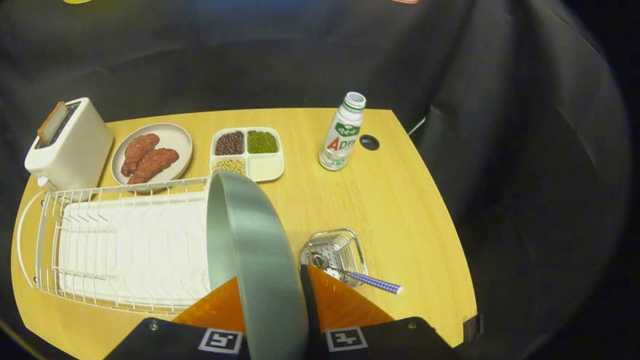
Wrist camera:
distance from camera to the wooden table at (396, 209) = 19.6 inches.
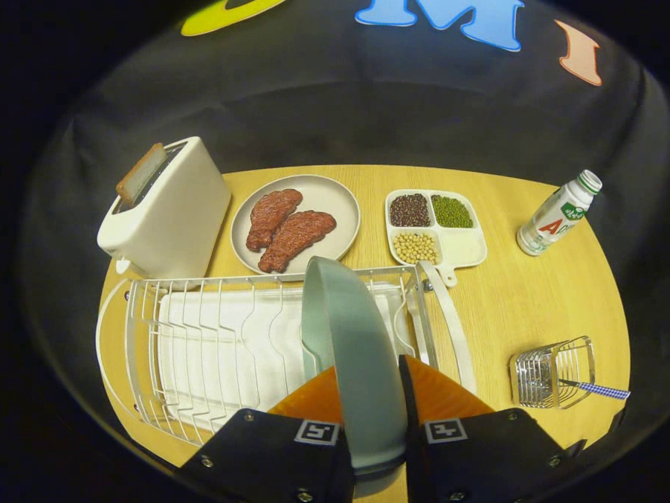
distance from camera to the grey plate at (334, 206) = 15.4 inches.
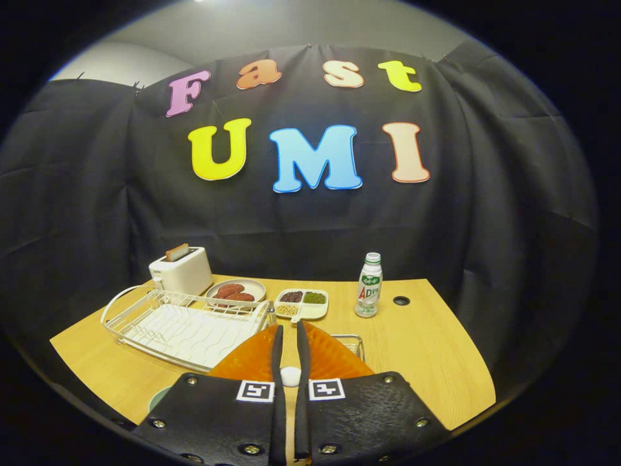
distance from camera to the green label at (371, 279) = 19.3 inches.
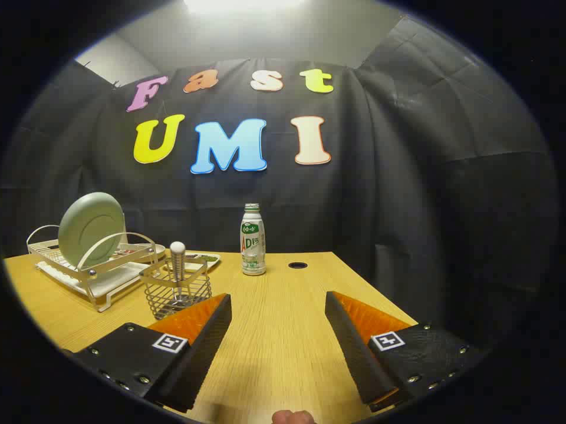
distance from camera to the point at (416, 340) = 2.1 inches.
